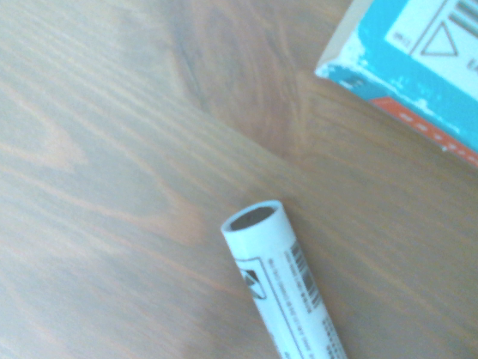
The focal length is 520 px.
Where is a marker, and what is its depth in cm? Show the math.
Location: (260, 235)
Opposite edges: (256, 305), (314, 281)
Span in pixels = √((314 − 256)² + (305 − 281)²) = 63 px
Actual span ≈ 1.6 cm
Depth = focal length × actual span ÷ span in pixels = 520 × 1.6 ÷ 63 = 13.2 cm
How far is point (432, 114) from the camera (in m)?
0.10
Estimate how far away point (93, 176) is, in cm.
14.4
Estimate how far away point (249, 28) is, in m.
0.13
